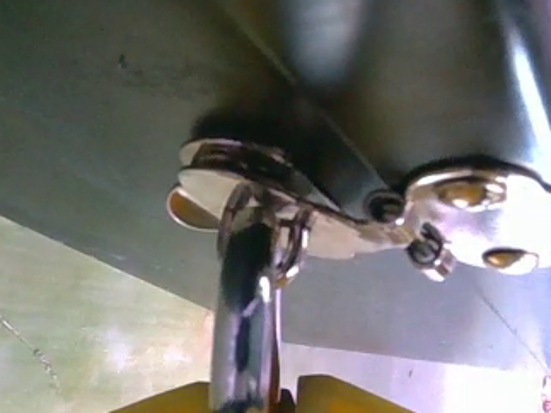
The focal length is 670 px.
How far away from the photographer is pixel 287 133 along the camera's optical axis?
0.070 m

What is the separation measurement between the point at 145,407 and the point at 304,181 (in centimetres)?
3.3

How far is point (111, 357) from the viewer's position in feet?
0.419

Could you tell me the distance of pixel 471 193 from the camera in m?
0.072

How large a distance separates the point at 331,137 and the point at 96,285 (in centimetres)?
7.1

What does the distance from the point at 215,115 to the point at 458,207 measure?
29mm

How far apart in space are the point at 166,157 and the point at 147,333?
65mm

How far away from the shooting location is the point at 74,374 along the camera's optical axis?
0.120 m

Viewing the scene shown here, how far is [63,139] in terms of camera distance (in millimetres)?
80

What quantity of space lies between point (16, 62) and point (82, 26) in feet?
0.037

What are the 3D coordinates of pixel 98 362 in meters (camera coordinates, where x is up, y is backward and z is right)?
(-0.029, -0.125, -0.033)

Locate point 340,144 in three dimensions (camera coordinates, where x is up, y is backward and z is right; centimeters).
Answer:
(0.7, -7.0, 0.7)

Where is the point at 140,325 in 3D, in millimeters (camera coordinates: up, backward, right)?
(-24, -135, -27)

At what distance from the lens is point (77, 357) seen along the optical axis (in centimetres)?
12.0

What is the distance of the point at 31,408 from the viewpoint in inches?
4.39

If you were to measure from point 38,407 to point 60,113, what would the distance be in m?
0.061

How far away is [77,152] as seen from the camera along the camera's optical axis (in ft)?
0.273

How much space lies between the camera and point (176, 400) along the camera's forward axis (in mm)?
84
